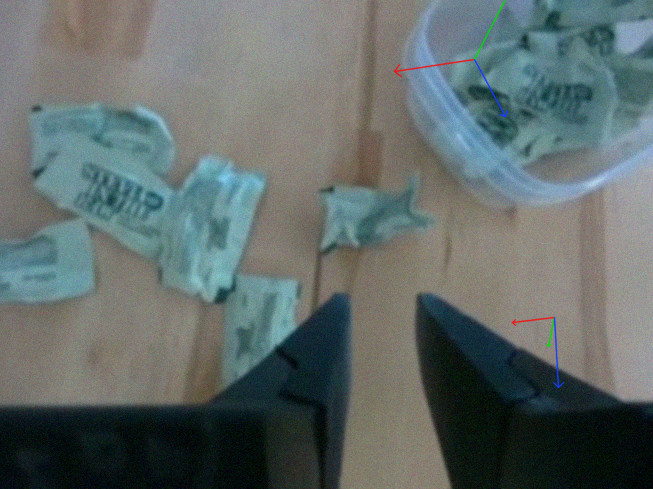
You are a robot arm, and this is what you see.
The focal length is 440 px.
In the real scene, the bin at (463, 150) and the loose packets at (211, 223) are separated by 9.8 cm, point to point.
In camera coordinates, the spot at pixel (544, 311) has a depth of 18.7 cm.
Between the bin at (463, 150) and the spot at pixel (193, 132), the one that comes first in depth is the bin at (463, 150).
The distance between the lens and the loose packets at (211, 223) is 17.4 cm.
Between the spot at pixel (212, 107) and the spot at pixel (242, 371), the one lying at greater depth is the spot at pixel (212, 107).
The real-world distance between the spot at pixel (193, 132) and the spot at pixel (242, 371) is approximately 10.1 cm.
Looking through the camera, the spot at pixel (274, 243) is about 18.3 cm away.
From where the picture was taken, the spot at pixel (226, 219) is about 17.5 cm away.
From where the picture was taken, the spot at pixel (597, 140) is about 17.3 cm away.
